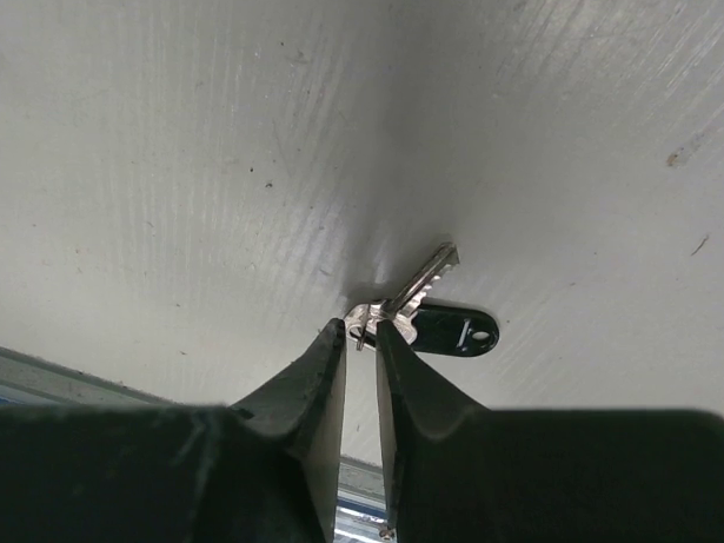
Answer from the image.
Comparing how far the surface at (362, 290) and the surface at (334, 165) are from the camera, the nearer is the surface at (334, 165).
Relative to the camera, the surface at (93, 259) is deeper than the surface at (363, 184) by 0.035 metres.
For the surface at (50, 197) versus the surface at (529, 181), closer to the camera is the surface at (529, 181).
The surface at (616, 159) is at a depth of 0.111 metres.
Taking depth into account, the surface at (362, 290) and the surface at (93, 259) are 0.095 metres apart.
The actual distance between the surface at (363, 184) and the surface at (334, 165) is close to 0.009 metres.
